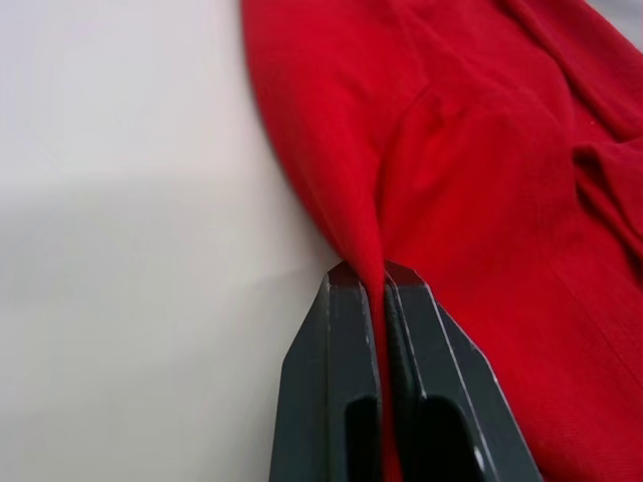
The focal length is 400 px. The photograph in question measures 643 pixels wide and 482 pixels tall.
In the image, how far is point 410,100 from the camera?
12.9cm

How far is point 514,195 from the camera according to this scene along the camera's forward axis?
0.385ft

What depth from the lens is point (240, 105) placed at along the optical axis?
0.418 feet

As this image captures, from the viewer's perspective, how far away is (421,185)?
0.363ft

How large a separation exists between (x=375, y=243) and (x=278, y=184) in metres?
0.044

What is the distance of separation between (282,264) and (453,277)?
0.046 metres

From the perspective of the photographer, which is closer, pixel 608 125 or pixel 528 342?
pixel 528 342

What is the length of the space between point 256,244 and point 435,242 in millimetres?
47

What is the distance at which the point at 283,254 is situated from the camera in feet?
0.350

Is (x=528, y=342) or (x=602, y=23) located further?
(x=602, y=23)

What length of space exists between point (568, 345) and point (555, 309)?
0.011 metres

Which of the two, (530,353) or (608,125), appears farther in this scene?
(608,125)

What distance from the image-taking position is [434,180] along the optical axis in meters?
0.113

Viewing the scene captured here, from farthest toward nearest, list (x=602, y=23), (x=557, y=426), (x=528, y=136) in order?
(x=602, y=23) → (x=528, y=136) → (x=557, y=426)

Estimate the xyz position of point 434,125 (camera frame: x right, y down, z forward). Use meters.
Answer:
(0.035, -0.036, 0.124)

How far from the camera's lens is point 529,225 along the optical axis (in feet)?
0.386

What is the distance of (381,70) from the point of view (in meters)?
0.135

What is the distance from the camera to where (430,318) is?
68mm

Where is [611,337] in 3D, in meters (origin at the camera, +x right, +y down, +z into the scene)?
(0.079, 0.027, 0.106)

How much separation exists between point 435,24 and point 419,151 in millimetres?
78

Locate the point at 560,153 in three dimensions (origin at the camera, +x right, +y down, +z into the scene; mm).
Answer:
(79, -29, 130)

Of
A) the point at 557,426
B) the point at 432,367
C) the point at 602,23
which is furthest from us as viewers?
the point at 602,23

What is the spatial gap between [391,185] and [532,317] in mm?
54
